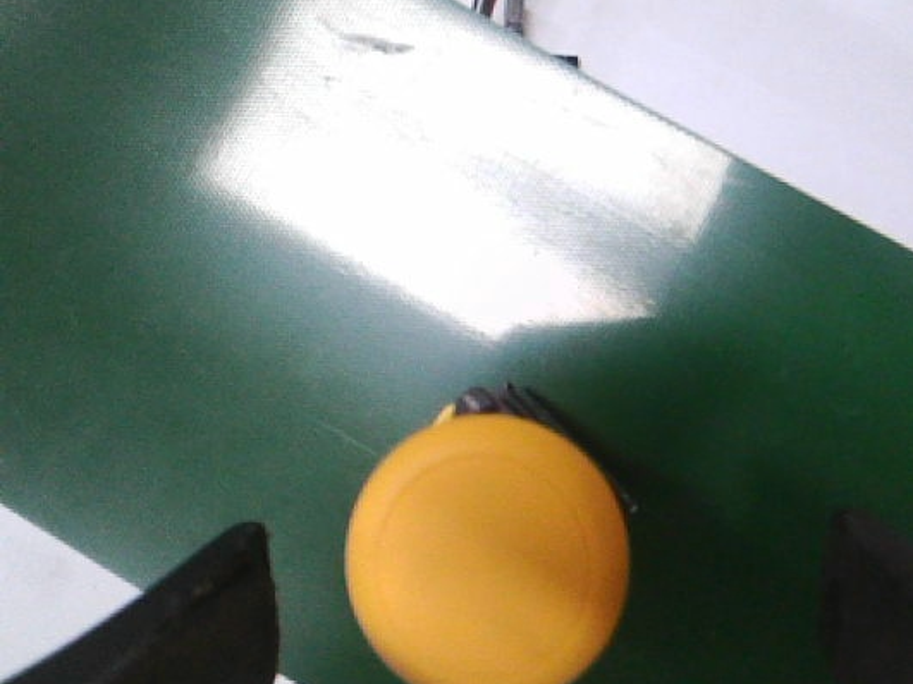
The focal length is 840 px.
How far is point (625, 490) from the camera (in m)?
0.19
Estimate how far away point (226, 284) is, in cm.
19.0
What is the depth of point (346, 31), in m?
0.19
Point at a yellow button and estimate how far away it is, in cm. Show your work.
Location: (487, 564)
Edge pixels: (346, 561), (628, 561)
Size in pixels = 628 − 346 = 282 px
Real size ≈ 4.0 cm
Distance = focal length × real size ÷ size in pixels = 840 × 4.0 ÷ 282 = 11.9 cm
